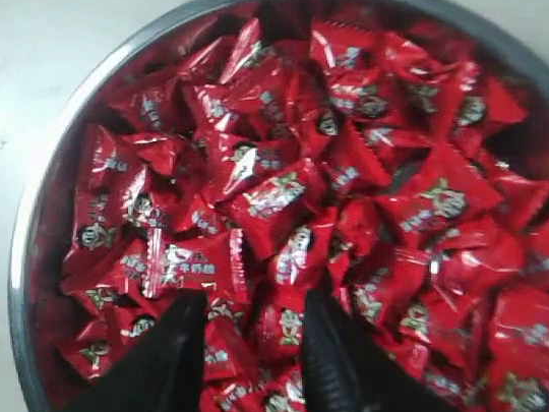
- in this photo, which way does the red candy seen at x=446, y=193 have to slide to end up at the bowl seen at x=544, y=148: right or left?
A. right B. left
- A.
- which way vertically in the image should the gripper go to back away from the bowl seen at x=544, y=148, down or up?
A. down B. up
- A.
